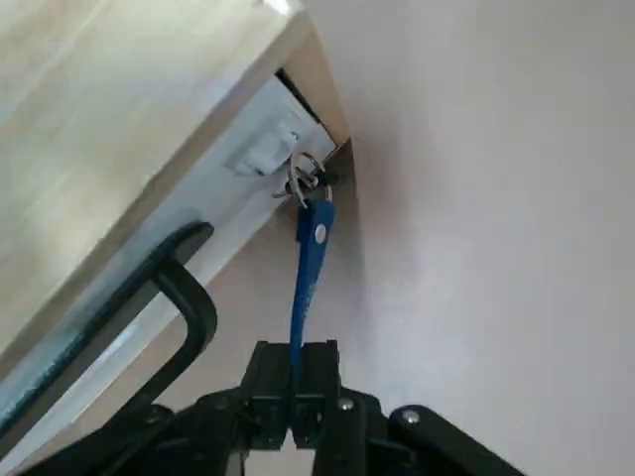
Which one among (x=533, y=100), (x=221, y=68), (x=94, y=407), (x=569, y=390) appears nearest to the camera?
(x=221, y=68)

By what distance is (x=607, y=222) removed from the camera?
0.875 ft

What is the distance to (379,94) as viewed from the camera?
0.27 meters

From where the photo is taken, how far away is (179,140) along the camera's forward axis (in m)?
0.08

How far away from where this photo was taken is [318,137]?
0.610 ft

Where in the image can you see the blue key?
(306, 282)

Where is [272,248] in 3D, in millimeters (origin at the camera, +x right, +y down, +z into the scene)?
(-37, 5, 299)

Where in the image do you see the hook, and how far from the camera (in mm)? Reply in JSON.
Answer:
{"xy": [266, 151], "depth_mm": 125}

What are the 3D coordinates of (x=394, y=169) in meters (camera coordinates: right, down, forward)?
(0.054, -0.053, 0.281)

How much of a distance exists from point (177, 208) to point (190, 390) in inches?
10.22

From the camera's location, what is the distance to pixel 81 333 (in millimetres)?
133

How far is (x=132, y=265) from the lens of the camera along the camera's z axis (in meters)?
0.12

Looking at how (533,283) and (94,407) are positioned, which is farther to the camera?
(94,407)

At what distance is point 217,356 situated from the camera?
31.7 cm

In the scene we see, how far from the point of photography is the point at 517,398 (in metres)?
0.29

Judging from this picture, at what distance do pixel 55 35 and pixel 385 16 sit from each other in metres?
0.24

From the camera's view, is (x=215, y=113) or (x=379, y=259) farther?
(x=379, y=259)

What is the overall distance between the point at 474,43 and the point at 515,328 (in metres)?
0.21

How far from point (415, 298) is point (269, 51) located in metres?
0.24
